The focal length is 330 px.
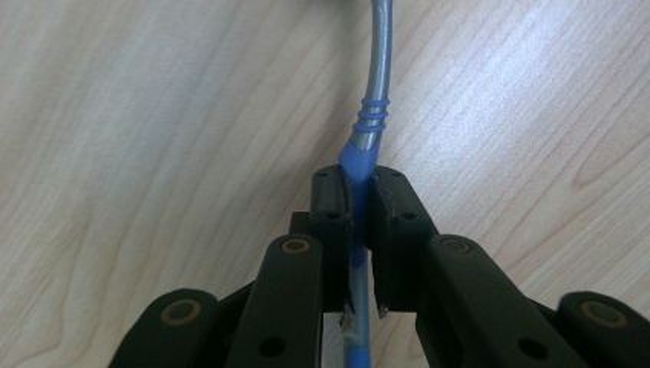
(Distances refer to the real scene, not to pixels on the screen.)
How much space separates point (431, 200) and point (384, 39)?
0.06 m

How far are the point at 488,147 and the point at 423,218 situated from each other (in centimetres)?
5.1

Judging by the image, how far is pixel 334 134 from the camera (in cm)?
11.1

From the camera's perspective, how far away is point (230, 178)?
11.5cm

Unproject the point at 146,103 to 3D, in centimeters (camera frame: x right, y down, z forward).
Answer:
(-5.9, -2.7, 10.9)

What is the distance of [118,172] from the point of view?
0.377ft

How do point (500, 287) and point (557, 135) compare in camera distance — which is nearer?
point (500, 287)

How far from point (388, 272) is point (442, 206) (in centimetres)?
4.8

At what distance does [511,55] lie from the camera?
10.5 centimetres

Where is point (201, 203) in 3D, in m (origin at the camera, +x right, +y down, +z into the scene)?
(-0.043, 0.007, 0.117)

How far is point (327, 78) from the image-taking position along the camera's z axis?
107 millimetres

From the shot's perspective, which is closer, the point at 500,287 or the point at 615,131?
the point at 500,287

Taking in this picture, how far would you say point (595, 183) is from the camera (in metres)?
0.11

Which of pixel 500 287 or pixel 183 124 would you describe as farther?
pixel 183 124

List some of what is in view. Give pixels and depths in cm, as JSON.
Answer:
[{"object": "wooden table", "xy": [154, 115], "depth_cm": 11.0}, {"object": "slim utensil", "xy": [376, 75], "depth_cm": 8.1}]

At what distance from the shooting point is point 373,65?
0.267 feet

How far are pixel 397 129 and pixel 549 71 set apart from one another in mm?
51

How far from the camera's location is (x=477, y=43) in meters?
0.10
